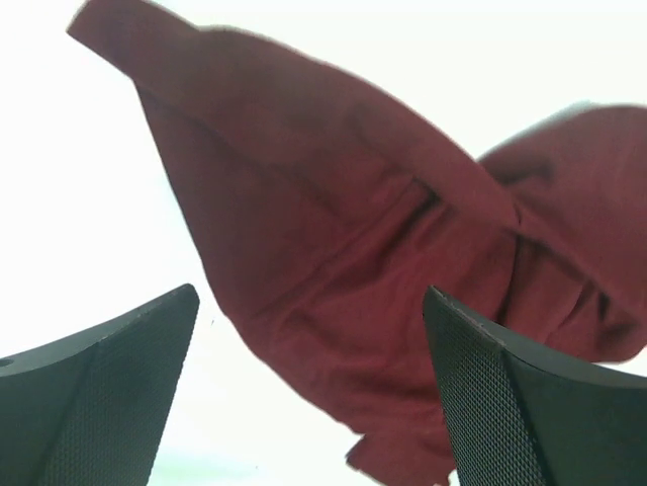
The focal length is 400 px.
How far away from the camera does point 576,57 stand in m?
0.25

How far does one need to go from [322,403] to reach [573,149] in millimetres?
249

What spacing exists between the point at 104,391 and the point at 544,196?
27.5 centimetres

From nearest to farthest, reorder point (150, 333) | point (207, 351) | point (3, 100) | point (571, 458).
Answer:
point (571, 458) < point (150, 333) < point (3, 100) < point (207, 351)

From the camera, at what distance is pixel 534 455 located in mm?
70

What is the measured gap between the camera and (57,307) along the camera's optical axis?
19.2cm

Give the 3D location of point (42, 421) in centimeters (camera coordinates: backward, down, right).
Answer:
(-6.8, 3.0, -4.8)

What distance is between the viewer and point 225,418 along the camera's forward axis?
10.80 inches

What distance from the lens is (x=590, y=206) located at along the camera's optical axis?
0.28 m

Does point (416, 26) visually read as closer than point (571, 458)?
No

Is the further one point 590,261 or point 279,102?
point 590,261

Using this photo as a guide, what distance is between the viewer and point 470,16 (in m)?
0.21

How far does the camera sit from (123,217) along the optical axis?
185 mm

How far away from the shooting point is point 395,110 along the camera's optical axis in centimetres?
20.9

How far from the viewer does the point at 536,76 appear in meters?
0.24

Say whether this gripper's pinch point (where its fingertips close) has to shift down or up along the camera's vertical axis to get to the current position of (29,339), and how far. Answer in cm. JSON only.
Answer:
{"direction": "down", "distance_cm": 2.9}

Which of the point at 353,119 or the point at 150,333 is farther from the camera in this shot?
the point at 353,119

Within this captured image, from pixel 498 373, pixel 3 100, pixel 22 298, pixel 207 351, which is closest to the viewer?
pixel 498 373

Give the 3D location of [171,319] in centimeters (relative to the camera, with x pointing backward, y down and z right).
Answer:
(-12.3, 2.3, -4.7)

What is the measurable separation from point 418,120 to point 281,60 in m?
0.08

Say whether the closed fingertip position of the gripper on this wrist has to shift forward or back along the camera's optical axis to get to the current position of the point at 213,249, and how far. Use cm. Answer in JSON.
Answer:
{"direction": "forward", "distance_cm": 5.8}

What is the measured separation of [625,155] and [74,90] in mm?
332

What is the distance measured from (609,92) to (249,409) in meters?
0.33

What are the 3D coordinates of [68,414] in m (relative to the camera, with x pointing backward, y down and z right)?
(-0.074, 0.032, -0.048)

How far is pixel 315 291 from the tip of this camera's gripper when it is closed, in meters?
0.10

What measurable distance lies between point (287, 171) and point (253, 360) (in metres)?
0.13

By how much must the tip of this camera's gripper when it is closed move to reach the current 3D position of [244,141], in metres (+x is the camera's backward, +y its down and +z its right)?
(-0.040, -0.067, -0.032)
